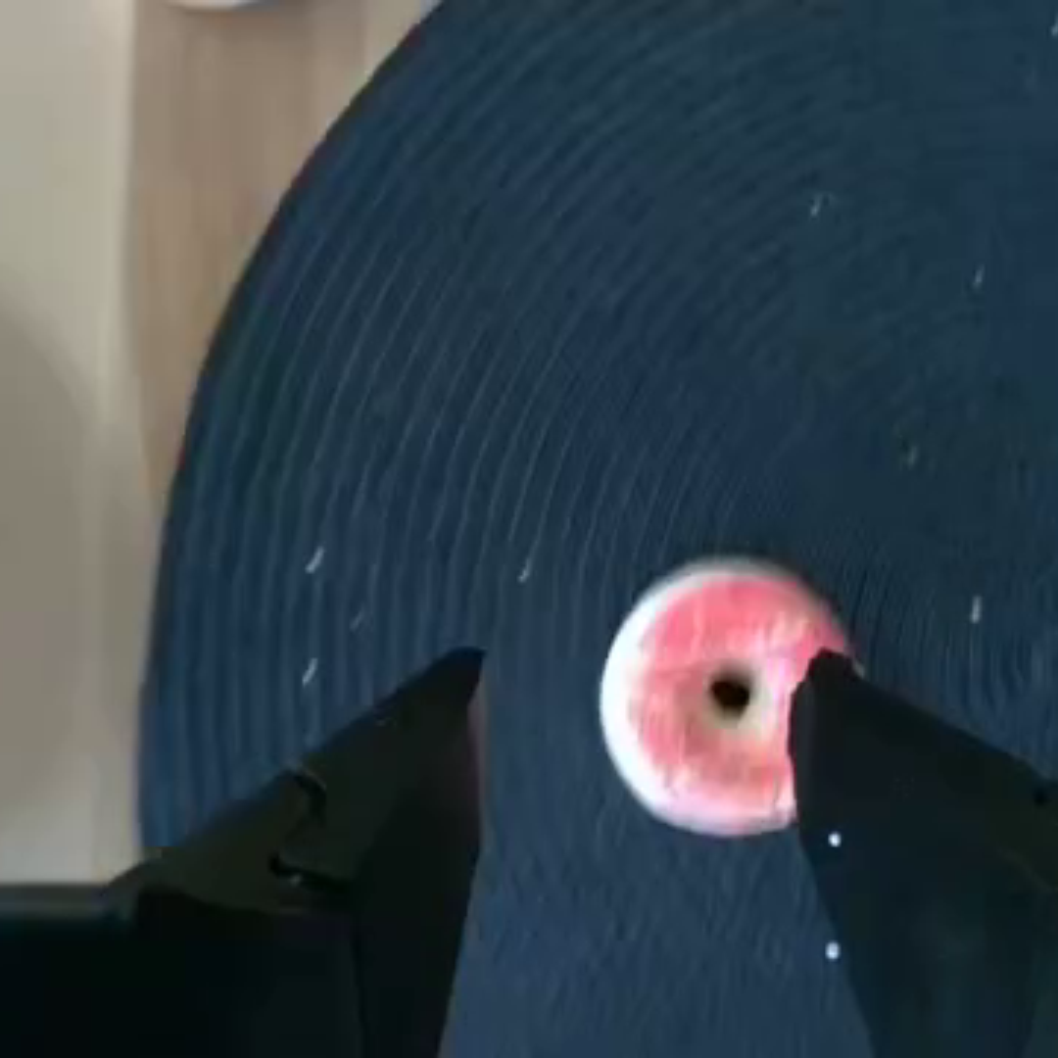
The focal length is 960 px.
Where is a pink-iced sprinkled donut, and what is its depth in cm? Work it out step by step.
Pixel: (727, 630)
Edge pixels: (674, 825), (753, 567)
Size in pixels = sqrt((753 - 674)^2 + (825 - 567)^2) = 270 px
Actual size: about 4.3 cm
Distance from the camera = focal length * actual size / size in pixels = 960 * 4.3 / 270 = 15.3 cm
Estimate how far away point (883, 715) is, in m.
0.088
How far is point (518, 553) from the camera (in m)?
0.176
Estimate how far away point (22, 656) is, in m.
0.182
